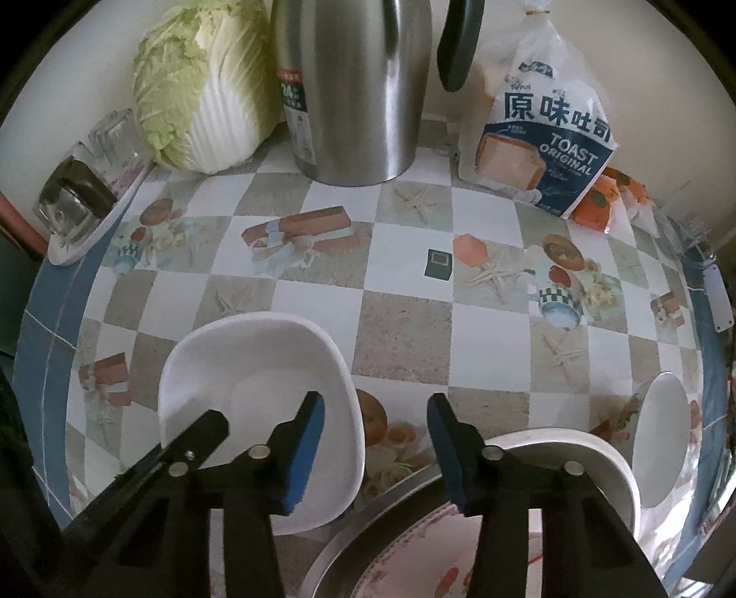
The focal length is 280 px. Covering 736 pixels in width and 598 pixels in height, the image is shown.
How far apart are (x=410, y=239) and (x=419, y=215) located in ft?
0.096

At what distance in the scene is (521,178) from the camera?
8.21 inches

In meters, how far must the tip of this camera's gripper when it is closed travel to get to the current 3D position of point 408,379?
0.061

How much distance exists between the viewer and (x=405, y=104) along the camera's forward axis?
17.5 cm

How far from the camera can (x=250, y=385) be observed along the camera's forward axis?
18.2 cm

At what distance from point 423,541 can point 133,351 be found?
0.272m

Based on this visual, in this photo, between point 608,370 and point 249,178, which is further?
point 249,178

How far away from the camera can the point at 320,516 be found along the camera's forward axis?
10.5 cm

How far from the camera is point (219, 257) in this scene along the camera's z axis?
0.700 feet

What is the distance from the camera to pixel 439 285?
207mm

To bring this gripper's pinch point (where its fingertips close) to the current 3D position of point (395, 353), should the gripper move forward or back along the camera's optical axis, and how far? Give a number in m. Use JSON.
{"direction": "forward", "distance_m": 0.062}

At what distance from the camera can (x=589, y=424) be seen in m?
0.174

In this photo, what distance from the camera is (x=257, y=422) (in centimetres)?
17.5

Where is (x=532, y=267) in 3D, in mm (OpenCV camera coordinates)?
(139, -50, 215)

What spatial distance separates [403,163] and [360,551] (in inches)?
11.60

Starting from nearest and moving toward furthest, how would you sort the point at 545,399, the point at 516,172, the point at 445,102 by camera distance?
the point at 545,399 < the point at 516,172 < the point at 445,102

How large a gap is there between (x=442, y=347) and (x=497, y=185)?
0.169 metres

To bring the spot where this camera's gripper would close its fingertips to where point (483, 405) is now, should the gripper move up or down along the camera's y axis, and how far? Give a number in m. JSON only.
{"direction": "down", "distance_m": 0.020}

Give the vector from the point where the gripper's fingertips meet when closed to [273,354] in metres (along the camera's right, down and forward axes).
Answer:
(-0.059, -0.019, 0.028)

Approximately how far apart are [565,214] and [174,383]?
0.359 meters

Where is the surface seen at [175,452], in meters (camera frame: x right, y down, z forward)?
(-0.087, 0.056, 0.092)

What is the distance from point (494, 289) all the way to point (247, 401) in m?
0.203

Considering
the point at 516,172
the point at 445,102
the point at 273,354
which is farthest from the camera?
the point at 445,102

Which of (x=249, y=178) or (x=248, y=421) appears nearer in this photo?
(x=248, y=421)

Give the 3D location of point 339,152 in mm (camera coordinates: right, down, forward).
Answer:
(-28, -146, 206)

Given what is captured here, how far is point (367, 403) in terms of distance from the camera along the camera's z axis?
7.13 inches

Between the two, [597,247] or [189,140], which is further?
[597,247]
